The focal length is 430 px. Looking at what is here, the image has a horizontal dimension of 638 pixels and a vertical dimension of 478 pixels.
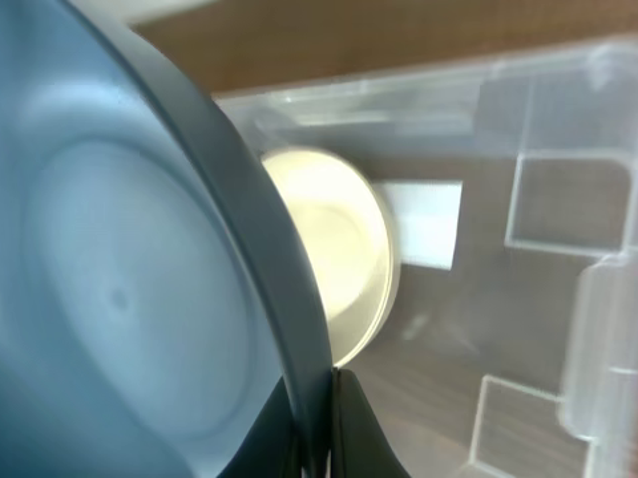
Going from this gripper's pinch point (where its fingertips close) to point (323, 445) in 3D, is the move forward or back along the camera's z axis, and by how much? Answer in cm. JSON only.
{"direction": "back", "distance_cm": 2.9}

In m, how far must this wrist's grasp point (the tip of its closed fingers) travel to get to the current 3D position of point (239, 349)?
0.038

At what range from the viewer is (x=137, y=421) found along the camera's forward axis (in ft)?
0.526

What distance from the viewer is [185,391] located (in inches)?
5.68

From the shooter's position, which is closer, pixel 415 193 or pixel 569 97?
pixel 569 97

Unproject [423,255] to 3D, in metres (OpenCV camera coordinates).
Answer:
(0.091, 0.014, 0.380)

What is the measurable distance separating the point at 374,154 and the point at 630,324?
24.4 cm

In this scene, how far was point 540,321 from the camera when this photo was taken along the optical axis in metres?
0.320

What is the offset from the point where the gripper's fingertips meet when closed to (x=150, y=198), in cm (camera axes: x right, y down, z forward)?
(-4.8, -4.7, 3.4)

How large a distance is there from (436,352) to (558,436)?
10.1cm

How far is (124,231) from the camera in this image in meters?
0.139

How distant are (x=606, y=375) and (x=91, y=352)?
31.3 cm

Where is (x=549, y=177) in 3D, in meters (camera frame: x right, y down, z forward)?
(0.171, -0.046, 0.323)

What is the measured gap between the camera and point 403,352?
384 millimetres

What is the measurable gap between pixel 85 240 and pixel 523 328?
0.302 m

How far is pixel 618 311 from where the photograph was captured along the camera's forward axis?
0.957 feet

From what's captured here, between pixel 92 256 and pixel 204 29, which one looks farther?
pixel 204 29

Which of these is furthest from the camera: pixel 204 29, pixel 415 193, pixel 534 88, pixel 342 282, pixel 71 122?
pixel 204 29

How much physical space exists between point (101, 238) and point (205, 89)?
0.523 meters

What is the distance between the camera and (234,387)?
0.434 feet

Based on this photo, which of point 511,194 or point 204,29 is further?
point 204,29

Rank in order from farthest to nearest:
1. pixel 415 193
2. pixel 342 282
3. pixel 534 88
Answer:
pixel 342 282 > pixel 415 193 > pixel 534 88

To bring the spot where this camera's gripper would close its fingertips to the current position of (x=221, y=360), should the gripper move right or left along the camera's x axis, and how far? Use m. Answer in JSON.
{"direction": "left", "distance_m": 0.027}

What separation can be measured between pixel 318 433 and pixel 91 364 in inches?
5.26

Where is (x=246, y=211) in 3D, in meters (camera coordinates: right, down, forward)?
(-0.013, -0.005, 0.077)

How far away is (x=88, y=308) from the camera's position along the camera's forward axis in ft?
0.521

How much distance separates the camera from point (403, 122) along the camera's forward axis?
1.018 feet
